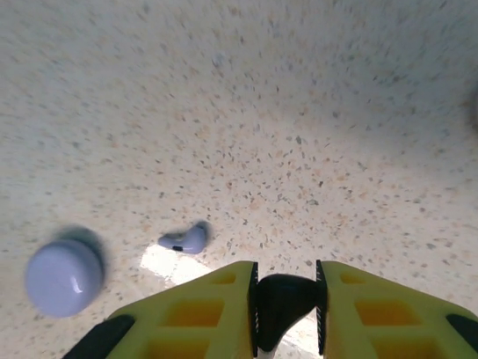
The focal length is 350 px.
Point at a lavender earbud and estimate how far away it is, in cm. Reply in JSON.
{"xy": [186, 238], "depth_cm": 21.1}
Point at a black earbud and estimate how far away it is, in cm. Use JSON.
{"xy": [281, 304], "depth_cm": 8.9}
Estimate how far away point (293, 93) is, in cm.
21.1
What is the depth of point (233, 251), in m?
0.21
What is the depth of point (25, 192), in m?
0.24
